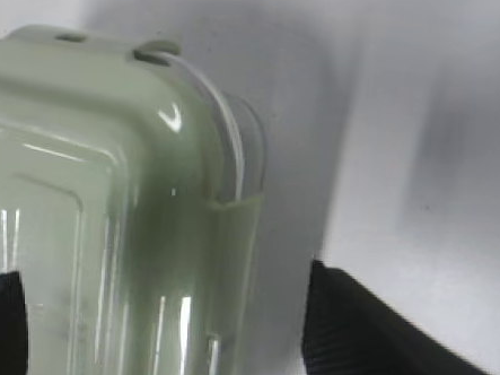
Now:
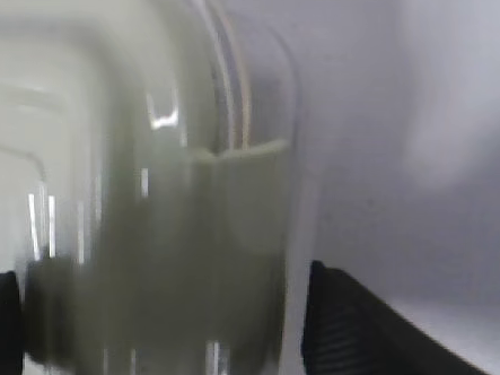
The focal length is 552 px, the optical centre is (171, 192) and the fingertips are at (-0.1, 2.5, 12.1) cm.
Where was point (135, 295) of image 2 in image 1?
[156, 299]
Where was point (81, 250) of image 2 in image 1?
[113, 267]
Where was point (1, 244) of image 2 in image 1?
[34, 257]
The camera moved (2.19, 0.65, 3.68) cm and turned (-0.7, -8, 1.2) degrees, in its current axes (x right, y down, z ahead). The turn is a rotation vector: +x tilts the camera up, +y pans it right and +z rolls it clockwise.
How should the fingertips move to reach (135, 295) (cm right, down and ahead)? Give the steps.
Match in image 1: (156, 299)
Lens distortion: small
Without the rotation = (156, 299) rotated by (0.7, 8, -1.2) degrees = (235, 292)
Disparity in x = 235 - 135 = 100 px
Pixels from centre = 235 - 171 = 64 px
Depth = (focal length × move right - pixels from centre × move ahead) / disparity = (552 × 2.19 - 64 × 3.68) / 100 = (1208.88 - 235.52) / 100 = 973.36 / 100 = 9.7 cm
Right of the camera = (x - centre x) × depth / focal length = (135 - 171) × 9.7 / 552 = -0.6 cm
Down from the camera = (y - centre y) × depth / focal length = (295 - 192) × 9.7 / 552 = 1.8 cm
Offset = (right, down, depth) - fingertips = (-0.6, 1.8, 9.7) - (-0.1, 2.5, 12.1) = (-0.5, -0.7, -2.4) cm
Would closing now pinch that exact spot? maybe
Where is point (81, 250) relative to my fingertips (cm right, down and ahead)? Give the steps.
Match in image 1: (113, 267)
Lens distortion: small
Without the rotation = (113, 267) rotated by (0.7, 8, -1.2) degrees = (192, 260)
Disparity in x = 192 - 81 = 111 px
Pixels from centre = 192 - 171 = 21 px
Depth = (focal length × move right - pixels from centre × move ahead) / disparity = (552 × 2.19 - 21 × 3.68) / 111 = (1208.88 - 77.28) / 111 = 1131.6 / 111 = 10.2 cm
Right of the camera = (x - centre x) × depth / focal length = (81 - 171) × 10.2 / 552 = -1.7 cm
Down from the camera = (y - centre y) × depth / focal length = (250 - 192) × 10.2 / 552 = 1.1 cm
Offset = (right, down, depth) - fingertips = (-1.7, 1.1, 10.2) - (-0.1, 2.5, 12.1) = (-1.6, -1.4, -1.9) cm
Would closing now pinch that exact spot? no
